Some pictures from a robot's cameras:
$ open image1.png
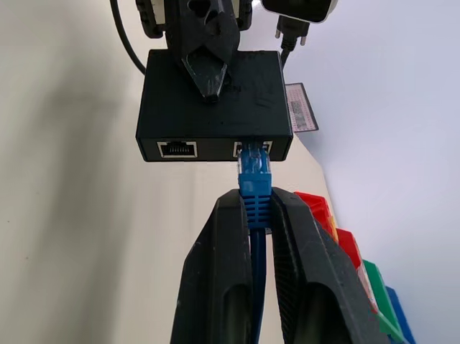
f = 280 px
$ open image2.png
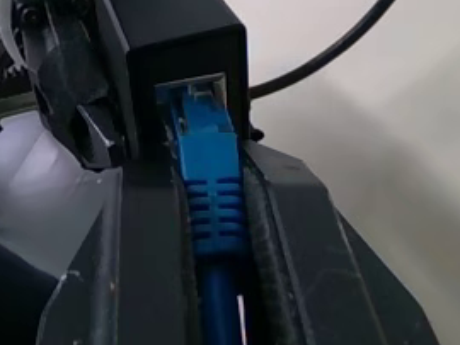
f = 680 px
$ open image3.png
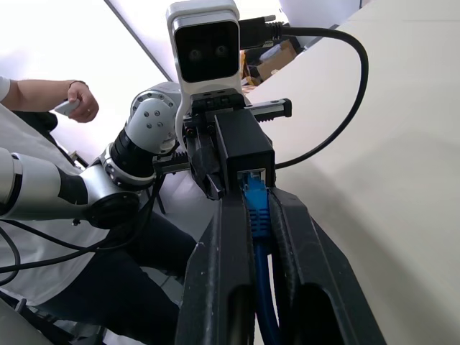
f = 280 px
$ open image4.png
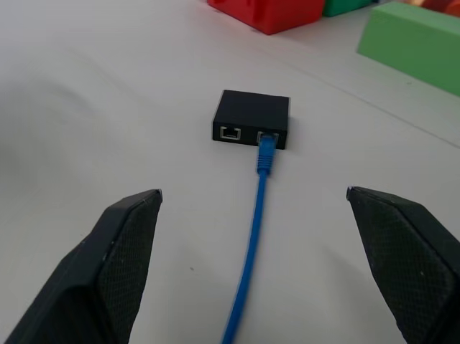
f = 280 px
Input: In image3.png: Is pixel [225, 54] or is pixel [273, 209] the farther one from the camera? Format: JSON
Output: {"estimate": "pixel [225, 54]"}
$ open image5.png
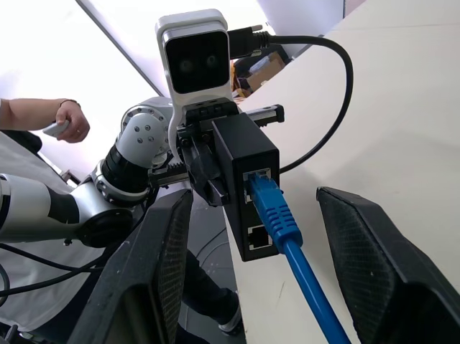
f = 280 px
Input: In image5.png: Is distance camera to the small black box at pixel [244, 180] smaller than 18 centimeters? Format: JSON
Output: {"estimate": true}
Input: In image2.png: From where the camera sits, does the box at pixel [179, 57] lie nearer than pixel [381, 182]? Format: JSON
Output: {"estimate": true}
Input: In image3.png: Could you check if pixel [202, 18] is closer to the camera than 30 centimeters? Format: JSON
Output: {"estimate": true}
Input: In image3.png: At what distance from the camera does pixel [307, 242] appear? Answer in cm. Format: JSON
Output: {"estimate_cm": 6.6}
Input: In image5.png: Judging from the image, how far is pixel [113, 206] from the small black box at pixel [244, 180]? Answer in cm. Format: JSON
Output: {"estimate_cm": 24.0}
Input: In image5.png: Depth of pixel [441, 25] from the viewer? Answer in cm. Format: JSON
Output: {"estimate_cm": 37.5}
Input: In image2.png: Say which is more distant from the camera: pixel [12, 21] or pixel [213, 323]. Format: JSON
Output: {"estimate": "pixel [12, 21]"}
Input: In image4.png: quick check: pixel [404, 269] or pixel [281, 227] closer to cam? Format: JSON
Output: {"estimate": "pixel [404, 269]"}
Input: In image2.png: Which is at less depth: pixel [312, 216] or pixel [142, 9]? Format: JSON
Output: {"estimate": "pixel [312, 216]"}
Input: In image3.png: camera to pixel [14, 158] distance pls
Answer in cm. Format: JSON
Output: {"estimate_cm": 27.5}
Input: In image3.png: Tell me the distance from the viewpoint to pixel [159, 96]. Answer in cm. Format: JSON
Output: {"estimate_cm": 28.2}
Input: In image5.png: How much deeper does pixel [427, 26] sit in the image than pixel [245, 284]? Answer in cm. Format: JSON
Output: {"estimate_cm": 12.0}
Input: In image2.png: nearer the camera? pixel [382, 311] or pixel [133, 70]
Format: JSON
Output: {"estimate": "pixel [382, 311]"}
